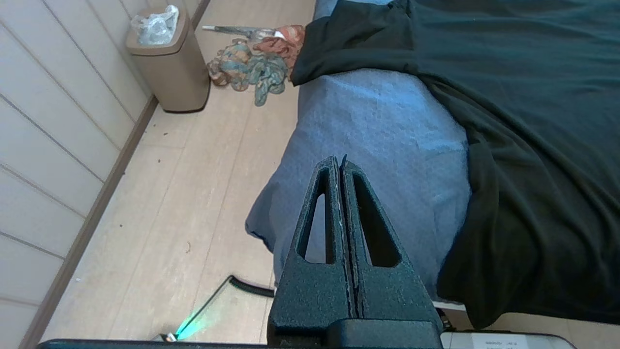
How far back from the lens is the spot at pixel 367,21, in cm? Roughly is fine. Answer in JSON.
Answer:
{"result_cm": 50}
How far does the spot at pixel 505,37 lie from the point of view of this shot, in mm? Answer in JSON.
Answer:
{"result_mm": 501}
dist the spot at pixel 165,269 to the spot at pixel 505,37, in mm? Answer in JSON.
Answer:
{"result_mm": 902}
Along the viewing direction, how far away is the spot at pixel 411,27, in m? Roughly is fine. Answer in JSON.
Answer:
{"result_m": 0.50}
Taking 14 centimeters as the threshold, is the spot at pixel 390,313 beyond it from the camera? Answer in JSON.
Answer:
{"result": false}
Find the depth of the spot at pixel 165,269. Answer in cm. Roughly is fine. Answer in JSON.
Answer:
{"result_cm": 84}
